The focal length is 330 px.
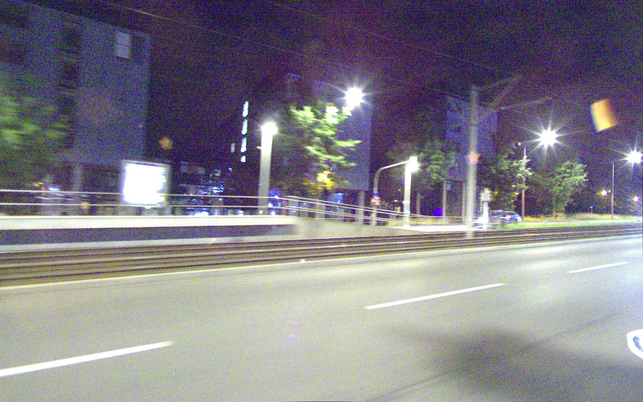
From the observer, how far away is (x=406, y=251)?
31.2 ft

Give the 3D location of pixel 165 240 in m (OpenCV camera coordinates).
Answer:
(-6.26, 1.39, 13.07)

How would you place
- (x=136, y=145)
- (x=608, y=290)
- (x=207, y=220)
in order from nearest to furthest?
(x=608, y=290) < (x=207, y=220) < (x=136, y=145)

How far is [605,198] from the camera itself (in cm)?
7896

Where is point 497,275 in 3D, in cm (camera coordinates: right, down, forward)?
(366, 147, 695)

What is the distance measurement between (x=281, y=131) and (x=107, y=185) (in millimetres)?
22666

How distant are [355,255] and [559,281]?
171 inches

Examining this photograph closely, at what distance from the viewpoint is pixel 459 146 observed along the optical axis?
59800 millimetres

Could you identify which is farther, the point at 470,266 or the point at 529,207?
the point at 529,207

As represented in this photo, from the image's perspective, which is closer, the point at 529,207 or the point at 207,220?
the point at 207,220

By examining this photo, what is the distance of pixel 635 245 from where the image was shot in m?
12.7

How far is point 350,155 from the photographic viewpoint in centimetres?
4848

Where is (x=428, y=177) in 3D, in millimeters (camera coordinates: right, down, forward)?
(11967, -2846, 37829)

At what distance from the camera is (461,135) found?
60.2m

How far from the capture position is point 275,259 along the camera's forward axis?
857cm

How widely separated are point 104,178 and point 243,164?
21391mm

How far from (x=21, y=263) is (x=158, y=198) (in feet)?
24.5

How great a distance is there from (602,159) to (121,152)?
98393mm

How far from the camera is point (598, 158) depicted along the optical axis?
78815 millimetres

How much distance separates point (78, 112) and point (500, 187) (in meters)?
50.9

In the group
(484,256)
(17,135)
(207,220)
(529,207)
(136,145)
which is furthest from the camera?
(529,207)

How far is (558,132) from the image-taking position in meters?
54.7

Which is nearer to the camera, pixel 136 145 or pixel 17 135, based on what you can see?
pixel 17 135
